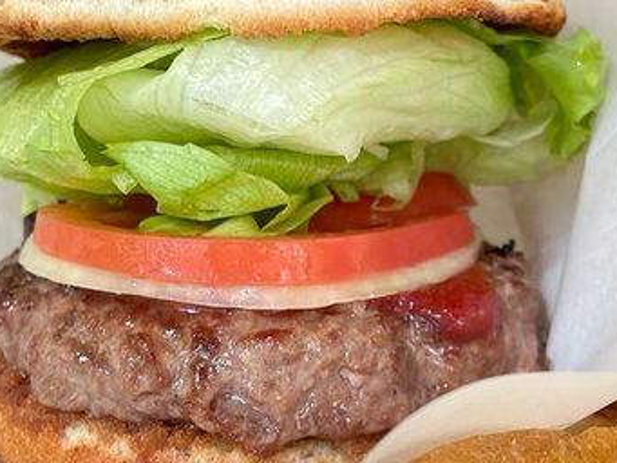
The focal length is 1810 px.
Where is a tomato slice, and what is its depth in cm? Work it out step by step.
Location: (243, 255)
Opposite edges: (33, 241), (464, 248)
Size in pixels = √((464 − 33)² + (248 − 241)²) = 431 px
Real size ≈ 7.9 cm
Distance from the camera = focal length × real size ÷ size in pixels = 1810 × 7.9 ÷ 431 = 33.2 cm
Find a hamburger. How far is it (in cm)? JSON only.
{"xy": [250, 174], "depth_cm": 33.3}
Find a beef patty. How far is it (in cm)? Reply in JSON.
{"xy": [259, 353], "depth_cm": 32.5}
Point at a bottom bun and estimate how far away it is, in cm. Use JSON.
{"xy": [142, 456], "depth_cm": 33.0}
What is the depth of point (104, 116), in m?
0.336
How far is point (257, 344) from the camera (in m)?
0.326
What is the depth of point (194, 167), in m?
0.329
